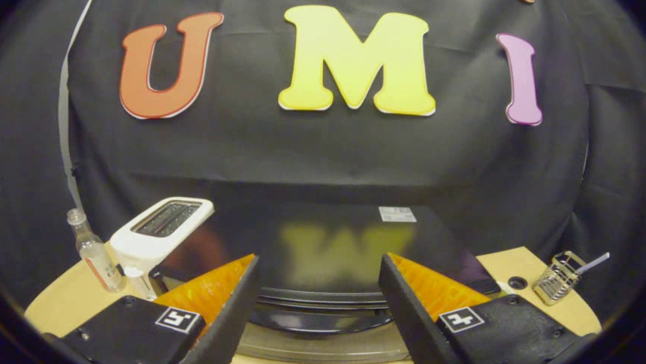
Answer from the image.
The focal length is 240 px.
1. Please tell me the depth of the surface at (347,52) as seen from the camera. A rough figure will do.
I'd say 47 cm.
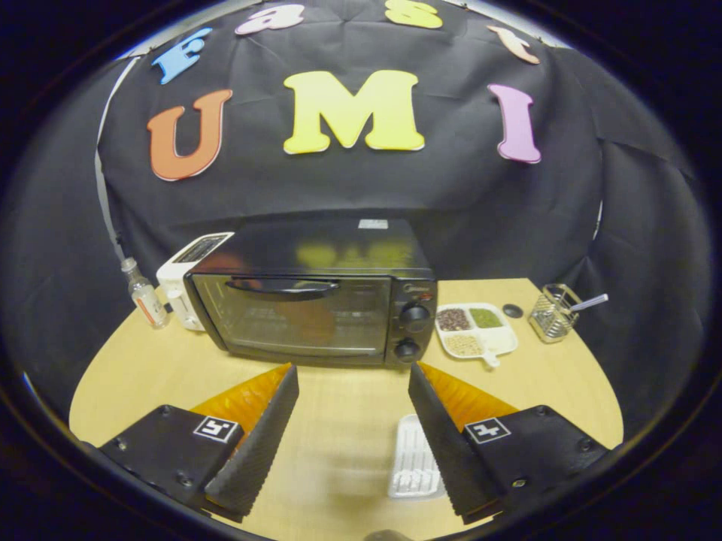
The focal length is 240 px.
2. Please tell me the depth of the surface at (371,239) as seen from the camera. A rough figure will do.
I'd say 37 cm.
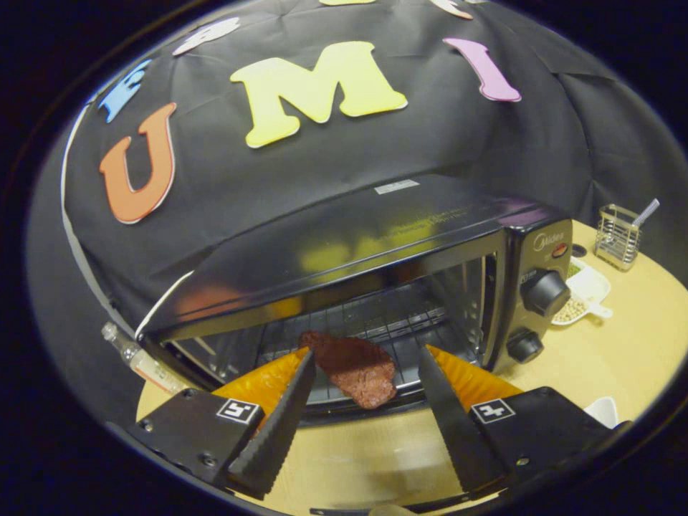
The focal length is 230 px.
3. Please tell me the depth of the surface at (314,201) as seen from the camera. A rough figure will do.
I'd say 47 cm.
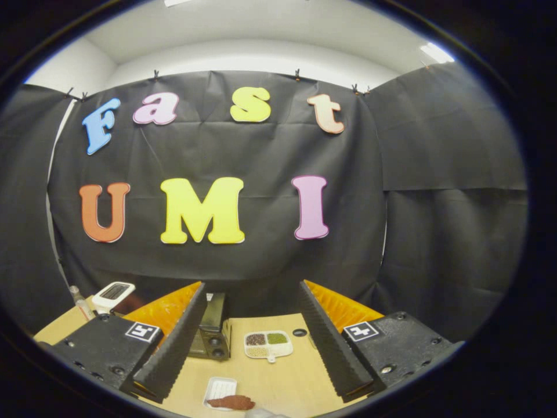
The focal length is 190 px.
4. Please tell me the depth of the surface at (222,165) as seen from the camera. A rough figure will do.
I'd say 74 cm.
